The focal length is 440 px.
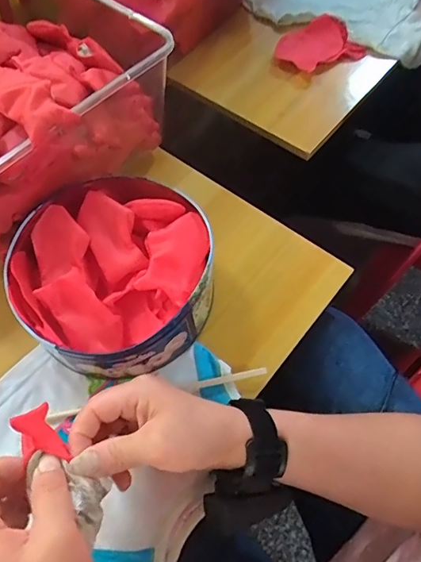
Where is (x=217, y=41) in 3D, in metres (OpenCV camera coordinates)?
(0.011, -0.377, 0.687)

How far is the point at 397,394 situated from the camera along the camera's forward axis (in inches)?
18.00

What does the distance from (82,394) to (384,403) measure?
297 mm

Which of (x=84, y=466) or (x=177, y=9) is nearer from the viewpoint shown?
(x=84, y=466)

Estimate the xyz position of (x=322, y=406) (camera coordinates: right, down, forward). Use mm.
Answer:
(116, 129, 464)

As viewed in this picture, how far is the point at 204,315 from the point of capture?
427mm

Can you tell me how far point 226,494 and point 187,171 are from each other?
0.355m

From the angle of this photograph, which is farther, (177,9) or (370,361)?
(177,9)

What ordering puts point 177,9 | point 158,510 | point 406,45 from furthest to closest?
point 406,45 → point 177,9 → point 158,510

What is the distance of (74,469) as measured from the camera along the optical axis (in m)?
0.309

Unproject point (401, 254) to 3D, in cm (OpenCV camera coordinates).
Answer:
(37.1, -5.2, 86.9)

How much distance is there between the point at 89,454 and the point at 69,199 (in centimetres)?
29.7

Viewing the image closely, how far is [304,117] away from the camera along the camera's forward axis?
0.636 m

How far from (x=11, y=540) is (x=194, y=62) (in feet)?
2.142

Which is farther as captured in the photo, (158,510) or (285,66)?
(285,66)

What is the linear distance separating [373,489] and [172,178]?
0.386m

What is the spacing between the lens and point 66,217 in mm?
432

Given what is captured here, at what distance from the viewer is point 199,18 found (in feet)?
2.144

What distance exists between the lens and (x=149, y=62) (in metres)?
0.439

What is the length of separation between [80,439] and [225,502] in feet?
0.409

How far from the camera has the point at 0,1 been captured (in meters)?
0.697

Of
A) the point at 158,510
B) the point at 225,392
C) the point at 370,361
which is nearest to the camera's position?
the point at 158,510

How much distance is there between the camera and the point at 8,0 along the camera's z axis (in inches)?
27.47
